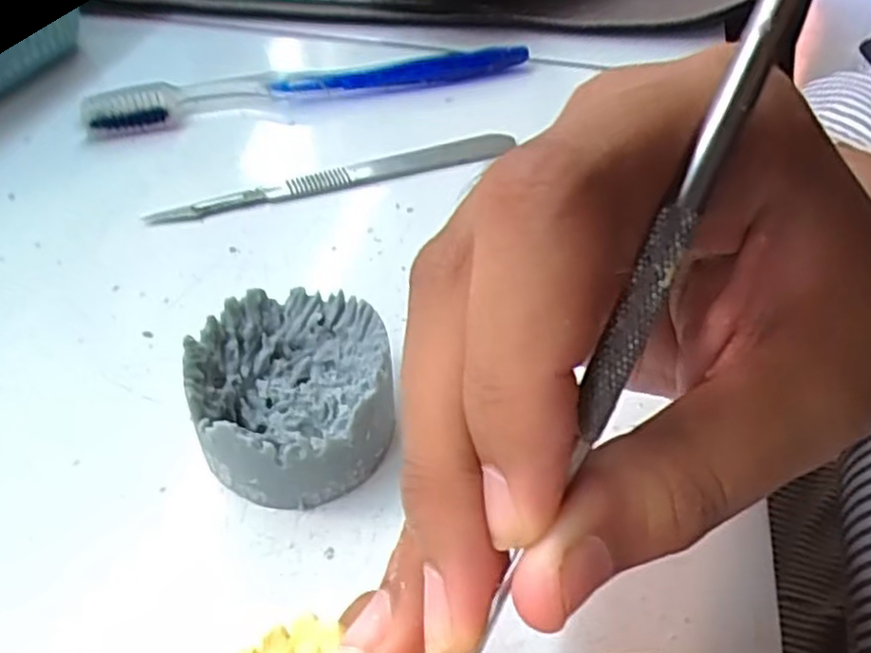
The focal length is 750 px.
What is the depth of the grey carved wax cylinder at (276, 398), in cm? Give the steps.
Edge pixels: (297, 287), (297, 509)
Physical size across the view ≈ 5.7 cm
Size in pixels = 509 − 287 = 222 px
Depth = focal length × physical size / size in pixels = 750 × 5.7 / 222 = 19.3 cm
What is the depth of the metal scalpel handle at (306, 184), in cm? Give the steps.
Edge pixels: (142, 219), (515, 140)
Physical size across the view ≈ 14.2 cm
Size in pixels = √((515 − 142)² + (219 − 140)²) = 381 px
Depth = focal length × physical size / size in pixels = 750 × 14.2 / 381 = 28.0 cm
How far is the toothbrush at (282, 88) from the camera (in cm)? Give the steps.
Edge pixels: (82, 116), (526, 48)
Physical size across the view ≈ 19.2 cm
Size in pixels = √((526 − 82)² + (116 − 48)²) = 449 px
Depth = focal length × physical size / size in pixels = 750 × 19.2 / 449 = 32.1 cm
